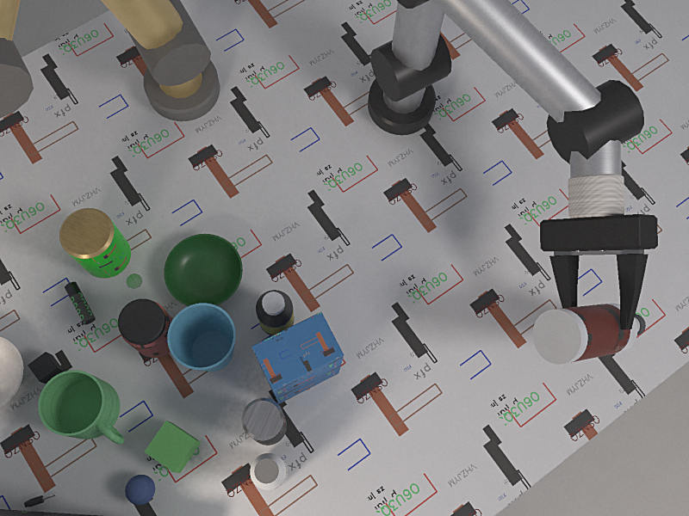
**Question:** Could you estimate how far the jar @ (145, 327) is from the camera?
A. 0.47 metres B. 0.97 metres
**Answer:** B. 0.97 metres

**Question:** Depth reading at the can @ (95, 242)?
A. 1.00 metres B. 1.97 metres C. 0.50 metres
**Answer:** A. 1.00 metres

**Question:** Camera-to-point at (669, 6) range?
A. 1.29 metres B. 0.79 metres C. 0.48 metres
**Answer:** A. 1.29 metres

